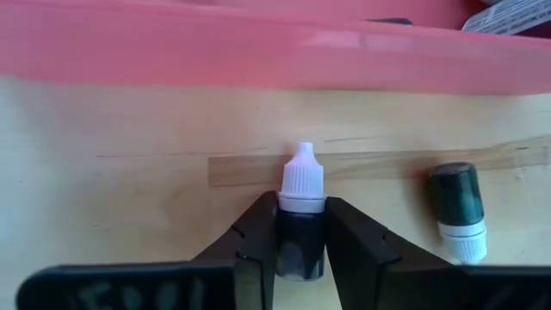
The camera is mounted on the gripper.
Estimate the straight-line distance from the gripper tips to the dark bottle located at column 300, row 232. 2.0 centimetres.
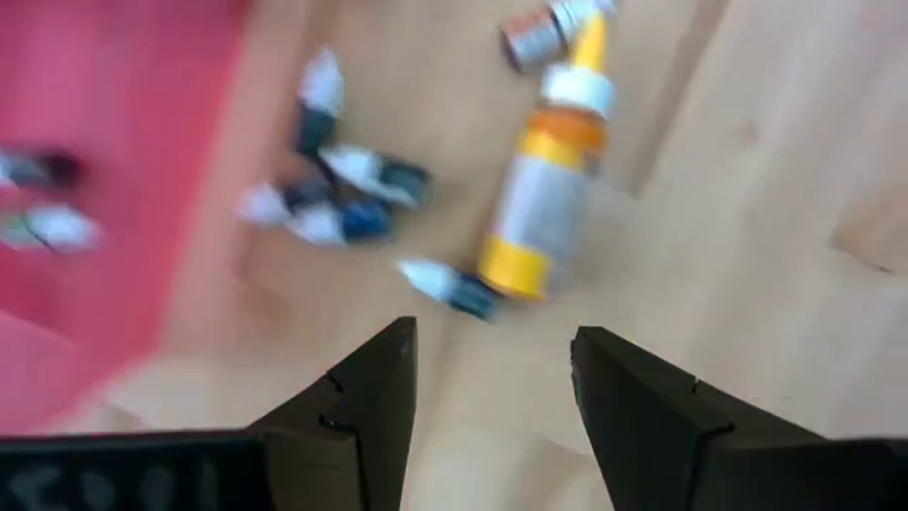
Estimate the straight-line distance from the gripper tips to the larger orange-and-yellow bottle located at column 546, row 213. 8.7 centimetres.
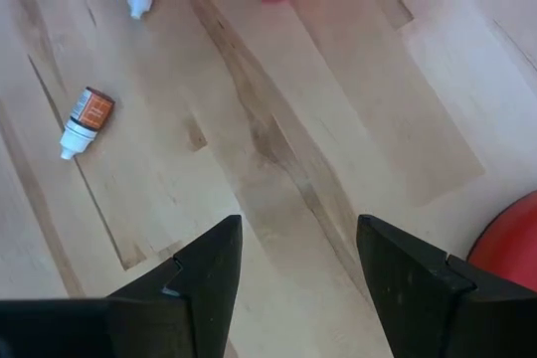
Estimate the straight-line distance from the gripper tips to the orange-brown bottle located at column 86, row 120. 16.9 centimetres.
